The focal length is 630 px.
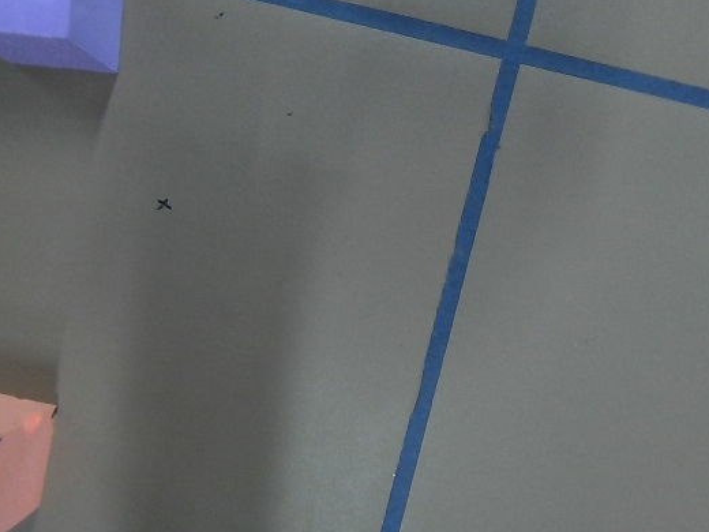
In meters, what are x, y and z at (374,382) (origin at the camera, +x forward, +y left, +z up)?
(0.348, -0.011, -0.065)

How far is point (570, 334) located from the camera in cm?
34.7

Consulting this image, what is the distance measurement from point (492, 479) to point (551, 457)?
0.114 feet

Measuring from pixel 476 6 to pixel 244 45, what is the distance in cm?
12.6

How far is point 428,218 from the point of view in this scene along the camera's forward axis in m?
0.344

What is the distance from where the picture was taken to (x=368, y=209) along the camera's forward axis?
34.4 centimetres

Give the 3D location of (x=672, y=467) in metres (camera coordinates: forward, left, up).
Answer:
(0.349, -0.177, -0.112)

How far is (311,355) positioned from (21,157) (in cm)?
19.2

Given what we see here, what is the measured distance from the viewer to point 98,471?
1.149 ft

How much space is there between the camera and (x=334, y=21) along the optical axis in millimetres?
340

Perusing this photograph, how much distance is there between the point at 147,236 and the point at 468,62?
0.198 meters

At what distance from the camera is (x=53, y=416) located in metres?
0.348

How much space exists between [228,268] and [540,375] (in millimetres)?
182

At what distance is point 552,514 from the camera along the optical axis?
0.351 m

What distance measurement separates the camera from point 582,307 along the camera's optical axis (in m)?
0.346

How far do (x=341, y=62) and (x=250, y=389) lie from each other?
0.608 feet

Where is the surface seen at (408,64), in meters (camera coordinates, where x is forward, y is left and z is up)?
(0.341, -0.029, 0.108)

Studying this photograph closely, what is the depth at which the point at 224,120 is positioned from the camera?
342 millimetres
